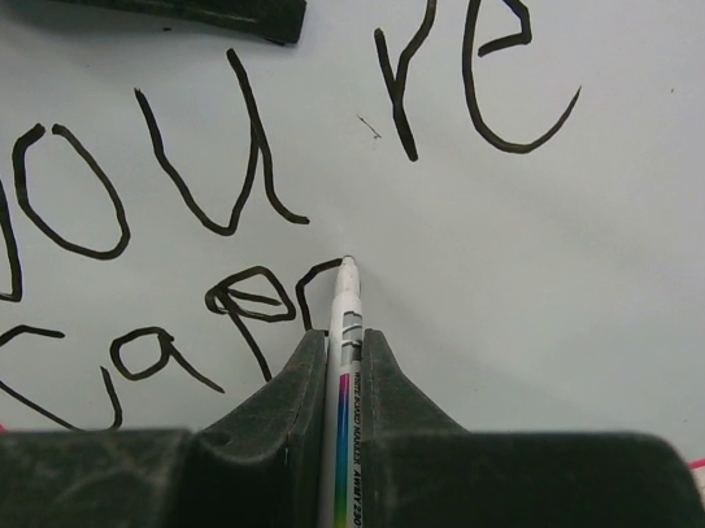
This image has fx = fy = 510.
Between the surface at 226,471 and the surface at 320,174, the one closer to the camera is the surface at 226,471.
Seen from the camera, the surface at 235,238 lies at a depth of 18 cm.
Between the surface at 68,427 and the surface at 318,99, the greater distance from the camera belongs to the surface at 68,427.
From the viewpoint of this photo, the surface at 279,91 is 16 cm away.
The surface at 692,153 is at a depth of 18 cm.
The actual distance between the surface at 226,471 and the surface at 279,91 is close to 14 cm.
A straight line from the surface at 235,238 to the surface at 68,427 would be 12 cm long.
